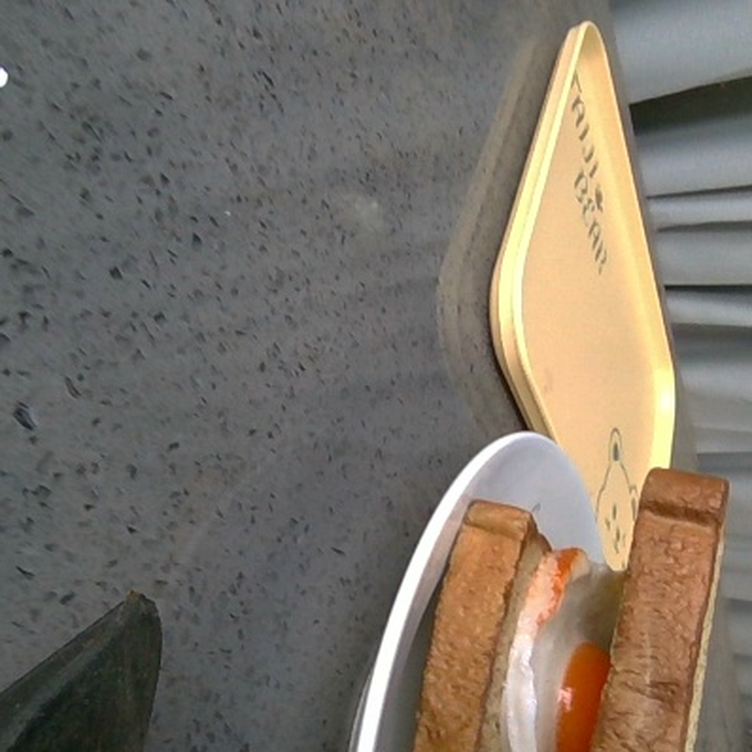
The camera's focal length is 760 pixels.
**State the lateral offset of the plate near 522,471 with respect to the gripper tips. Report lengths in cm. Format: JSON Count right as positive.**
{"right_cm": 2.9}

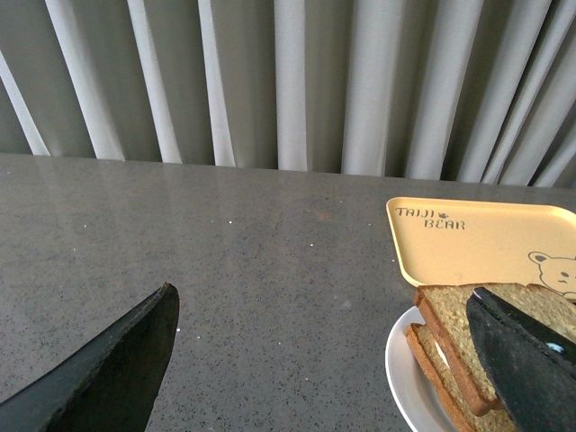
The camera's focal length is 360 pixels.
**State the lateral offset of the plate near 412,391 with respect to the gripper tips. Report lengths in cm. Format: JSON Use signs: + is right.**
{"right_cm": 9.8}

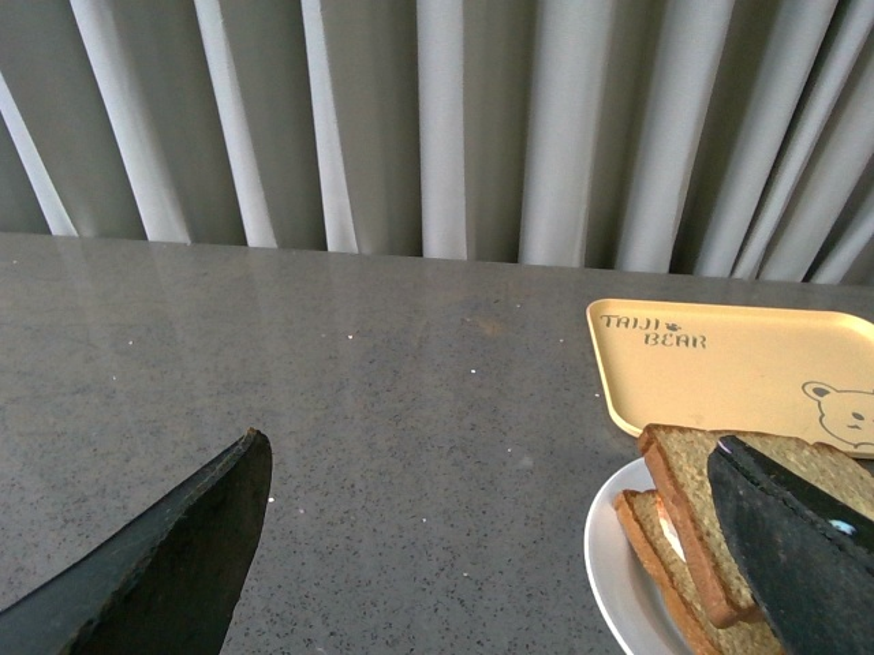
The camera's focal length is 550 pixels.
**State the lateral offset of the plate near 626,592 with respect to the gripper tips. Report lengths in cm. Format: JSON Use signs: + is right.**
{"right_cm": 9.8}

